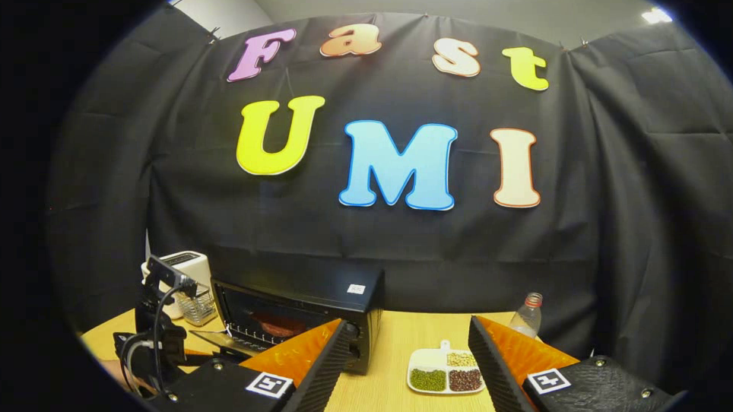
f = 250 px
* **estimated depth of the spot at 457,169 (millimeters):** 672
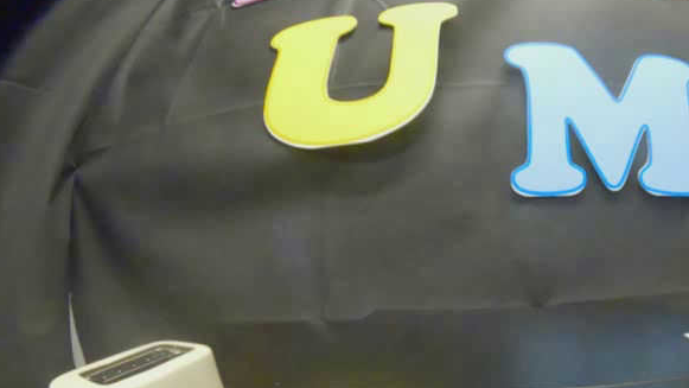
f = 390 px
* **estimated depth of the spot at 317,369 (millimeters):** 248
